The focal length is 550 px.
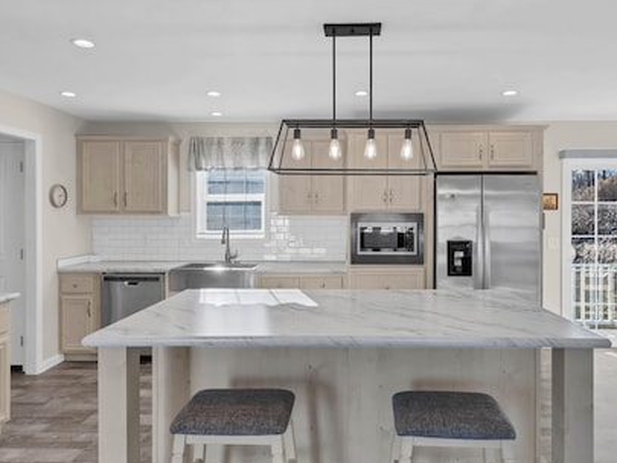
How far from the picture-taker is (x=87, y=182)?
5.47m

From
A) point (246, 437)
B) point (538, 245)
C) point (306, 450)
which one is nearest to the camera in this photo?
point (246, 437)

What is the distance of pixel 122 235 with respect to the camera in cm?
582

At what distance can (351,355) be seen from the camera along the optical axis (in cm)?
270

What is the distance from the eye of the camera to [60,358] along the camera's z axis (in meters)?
5.18

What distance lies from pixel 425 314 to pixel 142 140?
3.89 meters

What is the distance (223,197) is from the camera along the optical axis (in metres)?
5.82

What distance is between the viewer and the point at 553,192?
550 centimetres

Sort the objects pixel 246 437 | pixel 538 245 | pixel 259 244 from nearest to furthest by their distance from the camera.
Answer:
pixel 246 437
pixel 538 245
pixel 259 244

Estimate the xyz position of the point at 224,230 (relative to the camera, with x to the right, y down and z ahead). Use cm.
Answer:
(-84, -1, 567)

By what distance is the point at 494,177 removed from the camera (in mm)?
4854

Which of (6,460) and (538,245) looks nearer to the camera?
(6,460)

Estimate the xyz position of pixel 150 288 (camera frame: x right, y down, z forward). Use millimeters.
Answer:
(-1428, 513, 5138)

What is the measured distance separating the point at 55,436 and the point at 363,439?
6.32 ft

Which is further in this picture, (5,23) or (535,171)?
(535,171)

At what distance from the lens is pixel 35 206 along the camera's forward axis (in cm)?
479

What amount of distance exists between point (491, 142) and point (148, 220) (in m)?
3.49

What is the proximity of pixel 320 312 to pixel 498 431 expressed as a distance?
0.88m

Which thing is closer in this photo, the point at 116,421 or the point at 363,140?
the point at 116,421

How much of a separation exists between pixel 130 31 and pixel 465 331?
2.24 meters

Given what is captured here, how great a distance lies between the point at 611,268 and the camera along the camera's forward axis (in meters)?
5.49

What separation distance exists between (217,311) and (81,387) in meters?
2.47

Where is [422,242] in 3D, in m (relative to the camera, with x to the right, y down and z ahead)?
(1.08, 0.10, 5.15)
